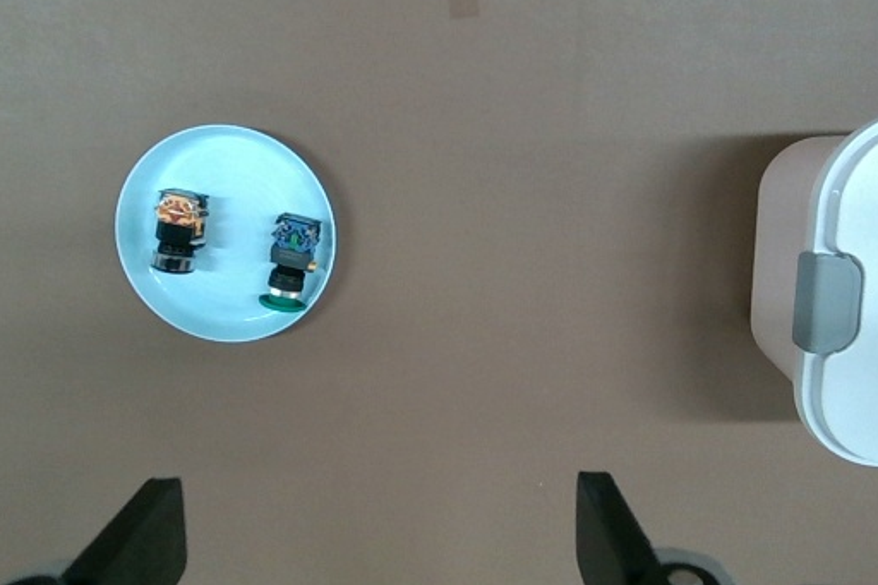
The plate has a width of 0.190 meters.
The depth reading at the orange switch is 0.550 meters.
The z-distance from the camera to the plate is 0.563 meters.
